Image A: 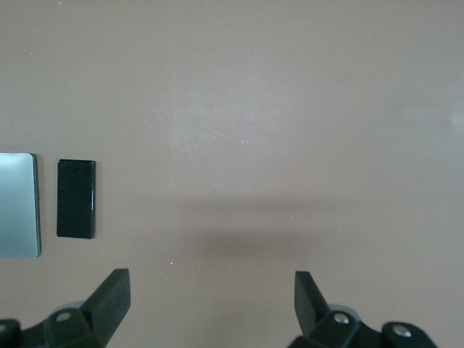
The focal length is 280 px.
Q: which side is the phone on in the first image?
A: Left
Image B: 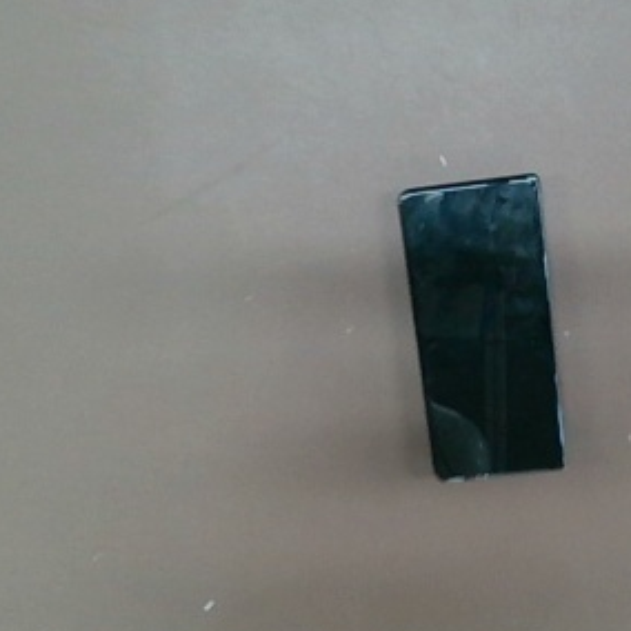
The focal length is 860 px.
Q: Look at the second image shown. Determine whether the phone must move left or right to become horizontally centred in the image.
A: Left
